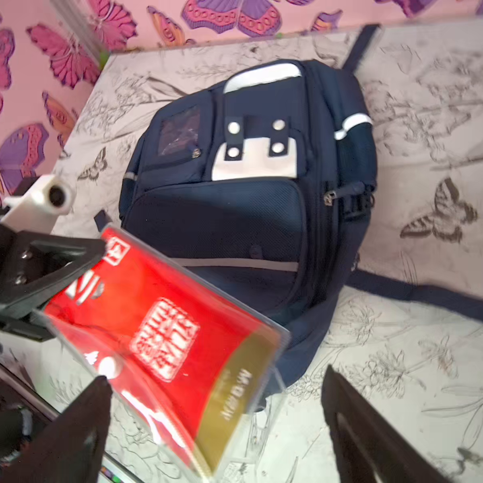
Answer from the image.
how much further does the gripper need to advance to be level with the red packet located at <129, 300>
Along where the gripper points, the separation between its tips and the red packet located at <129, 300> is 0.086 m.
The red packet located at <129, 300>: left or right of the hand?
To center on the red packet located at <129, 300>, the arm must translate left.
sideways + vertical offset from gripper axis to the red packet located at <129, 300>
To center the red packet located at <129, 300> on the tool axis, the gripper moves 0.061 m left and 0.032 m down.
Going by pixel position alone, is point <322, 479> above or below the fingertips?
In the image, point <322, 479> is below the fingertips.
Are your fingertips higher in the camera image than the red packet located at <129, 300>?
No.
